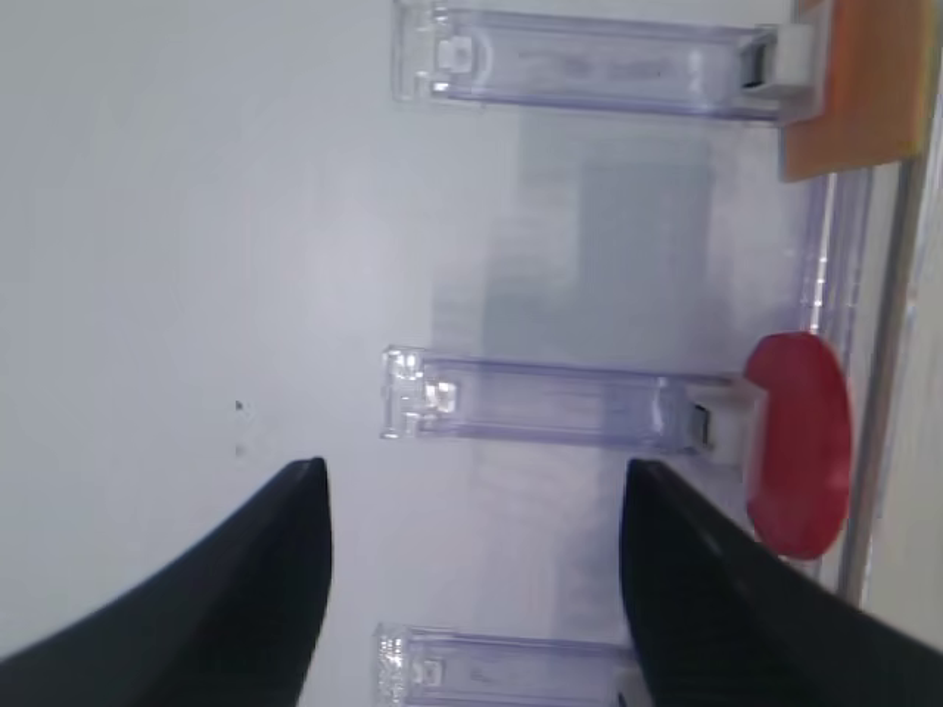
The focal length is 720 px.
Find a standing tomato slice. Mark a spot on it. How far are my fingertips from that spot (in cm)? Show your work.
Where the fingertips would meet: pixel (479, 486), depth: about 12.1 cm
Standing tomato slice: pixel (796, 444), depth: about 24.2 cm
Forward = object depth - fingertip depth = 24.2 - 12.1 = 12.1 cm
Right of the fingertips: about 10.7 cm
Down from the fingertips: about 1.3 cm
Straight-line distance = sqrt(forward^2 + right^2 + down^2) = sqrt(12.1^2 + 10.7^2 + 1.3^2) = 16.2 cm
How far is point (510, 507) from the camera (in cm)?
31.5
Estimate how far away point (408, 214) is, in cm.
29.8
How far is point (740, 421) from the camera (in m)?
0.263
